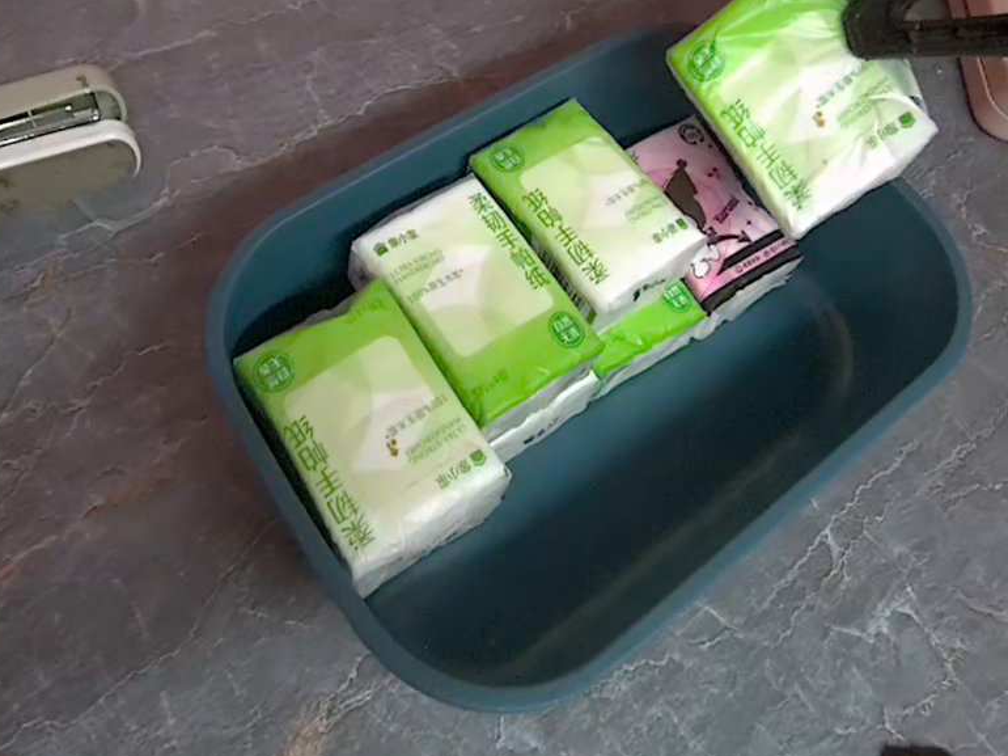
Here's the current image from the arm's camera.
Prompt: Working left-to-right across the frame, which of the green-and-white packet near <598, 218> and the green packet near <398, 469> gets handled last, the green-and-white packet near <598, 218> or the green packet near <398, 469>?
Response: The green-and-white packet.

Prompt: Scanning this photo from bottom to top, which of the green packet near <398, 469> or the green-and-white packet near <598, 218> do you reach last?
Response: The green-and-white packet.

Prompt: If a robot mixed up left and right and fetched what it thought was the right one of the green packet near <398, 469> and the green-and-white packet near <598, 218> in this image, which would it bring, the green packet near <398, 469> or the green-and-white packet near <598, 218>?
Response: The green packet.

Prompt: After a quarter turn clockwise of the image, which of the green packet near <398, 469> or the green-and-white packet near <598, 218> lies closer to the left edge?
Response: The green packet.

